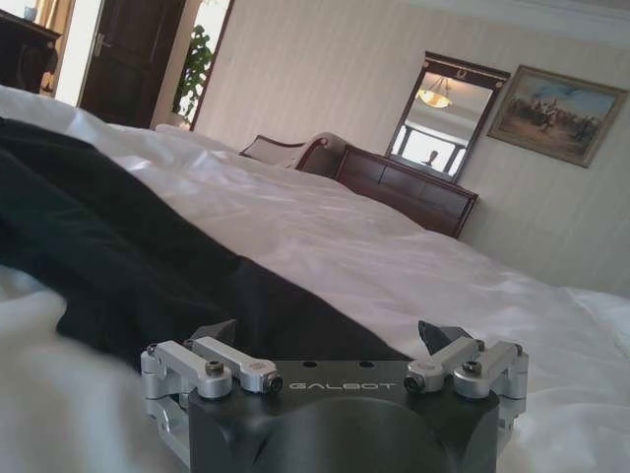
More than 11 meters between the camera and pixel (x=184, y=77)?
nope
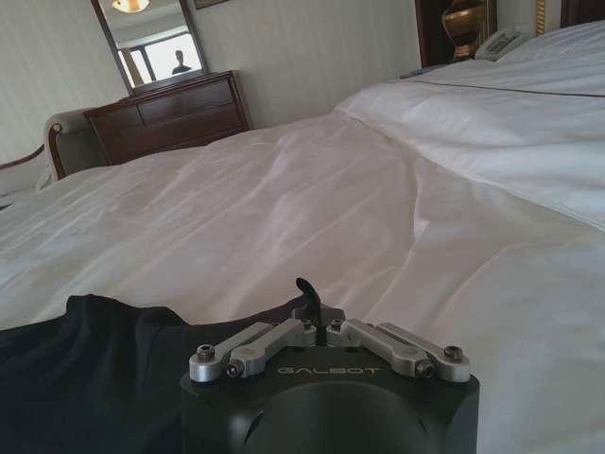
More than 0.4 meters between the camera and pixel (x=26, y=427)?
nope
